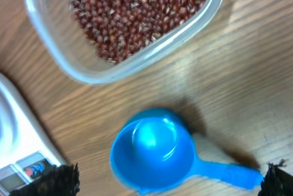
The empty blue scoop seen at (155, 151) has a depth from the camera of 10 inches.
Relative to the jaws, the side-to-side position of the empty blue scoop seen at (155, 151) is 1 inch to the left.
